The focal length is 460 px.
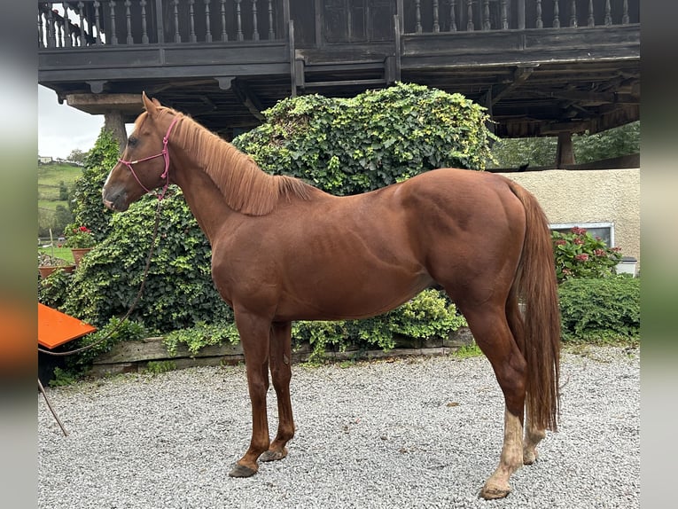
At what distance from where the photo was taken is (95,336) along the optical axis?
17.3 feet

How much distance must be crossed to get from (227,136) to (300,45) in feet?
13.1

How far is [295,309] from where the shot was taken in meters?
2.93

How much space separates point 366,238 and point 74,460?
2646 millimetres

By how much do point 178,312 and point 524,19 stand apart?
6522 mm

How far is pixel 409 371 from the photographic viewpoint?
503 centimetres

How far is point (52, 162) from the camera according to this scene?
136 inches

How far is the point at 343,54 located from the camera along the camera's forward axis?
23.7 feet

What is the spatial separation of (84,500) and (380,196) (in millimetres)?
2530

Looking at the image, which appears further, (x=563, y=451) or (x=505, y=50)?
(x=505, y=50)

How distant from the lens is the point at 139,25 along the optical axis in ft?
28.2

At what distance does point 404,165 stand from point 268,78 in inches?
138

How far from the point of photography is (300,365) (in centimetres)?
536

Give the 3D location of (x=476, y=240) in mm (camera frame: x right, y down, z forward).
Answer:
(767, -77, 2563)

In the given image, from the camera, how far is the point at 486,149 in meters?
5.56

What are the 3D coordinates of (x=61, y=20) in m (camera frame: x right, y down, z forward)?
(-4.45, -3.74, 7.36)

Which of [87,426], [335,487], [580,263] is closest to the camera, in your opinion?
[335,487]

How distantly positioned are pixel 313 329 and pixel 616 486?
3.33m

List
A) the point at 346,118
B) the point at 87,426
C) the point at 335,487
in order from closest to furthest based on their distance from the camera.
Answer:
the point at 335,487 → the point at 87,426 → the point at 346,118

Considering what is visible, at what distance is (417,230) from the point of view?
269 centimetres

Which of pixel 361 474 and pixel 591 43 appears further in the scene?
pixel 591 43

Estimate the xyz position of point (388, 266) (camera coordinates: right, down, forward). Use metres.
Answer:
(0.29, 0.07, 2.72)
